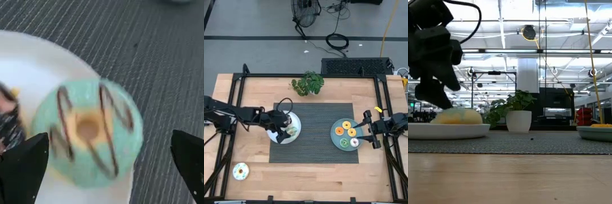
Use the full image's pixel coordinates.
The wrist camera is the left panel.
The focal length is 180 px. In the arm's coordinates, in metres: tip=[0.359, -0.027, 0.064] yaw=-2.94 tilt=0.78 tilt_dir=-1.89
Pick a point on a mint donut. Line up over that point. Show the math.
Mint donut: at (87, 133)
Going straight down, the gripper lands at: (88, 140)
Error right in the image ≈ 0.000 m
Error up in the image ≈ 0.006 m
Image right, in the arm's axes = (cos(yaw), sin(yaw)) = (cos(-2.94), sin(-2.94)) = (-0.980, -0.200)
Image up, in the arm's axes = (-sin(yaw), cos(yaw)) = (0.200, -0.980)
Move = error right × image right + error up × image up = 0.000 × (-0.980, -0.200) + 0.006 × (0.200, -0.980) = (0.001, -0.006) m
Target = tip + move = (0.359, -0.027) + (0.001, -0.006) = (0.360, -0.033) m
Length of the move = √(0.001² + (-0.006)²) = 0.006 m
Lined up before the move (within 0.02 m)? 0.006 < 0.02, so yes
